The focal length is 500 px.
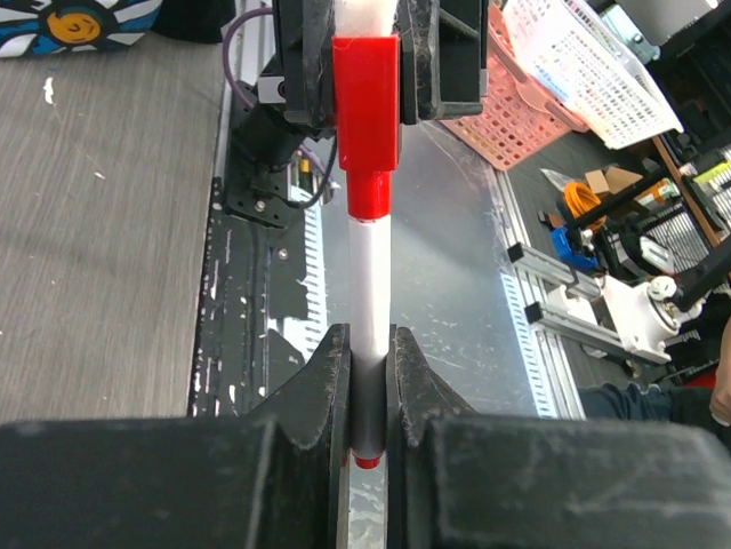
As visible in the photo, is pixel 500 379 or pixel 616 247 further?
pixel 616 247

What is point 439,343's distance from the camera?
0.60m

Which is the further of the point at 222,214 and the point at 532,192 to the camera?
the point at 532,192

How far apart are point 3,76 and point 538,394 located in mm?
689

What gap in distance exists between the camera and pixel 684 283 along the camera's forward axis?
88.4 cm

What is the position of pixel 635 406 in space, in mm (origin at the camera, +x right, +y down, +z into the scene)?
(515, 252, 928)

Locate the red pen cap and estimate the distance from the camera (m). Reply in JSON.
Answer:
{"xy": [368, 103], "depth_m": 0.089}

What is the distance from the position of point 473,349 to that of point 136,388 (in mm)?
414

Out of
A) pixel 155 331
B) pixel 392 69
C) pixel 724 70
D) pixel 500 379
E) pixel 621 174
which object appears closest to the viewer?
pixel 392 69

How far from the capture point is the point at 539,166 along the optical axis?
383.1 cm

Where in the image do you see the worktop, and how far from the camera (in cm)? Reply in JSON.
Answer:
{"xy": [58, 264], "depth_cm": 36.3}

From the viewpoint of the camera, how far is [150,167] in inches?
18.05

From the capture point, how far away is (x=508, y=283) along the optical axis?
2.560ft

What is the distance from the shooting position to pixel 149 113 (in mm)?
489

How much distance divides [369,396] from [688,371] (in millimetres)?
3408

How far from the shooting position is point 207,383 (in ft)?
1.28

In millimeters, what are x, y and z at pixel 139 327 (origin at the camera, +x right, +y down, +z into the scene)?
(-173, 41, 380)

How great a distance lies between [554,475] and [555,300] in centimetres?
87.1

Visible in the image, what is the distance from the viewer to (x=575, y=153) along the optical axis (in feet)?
15.33
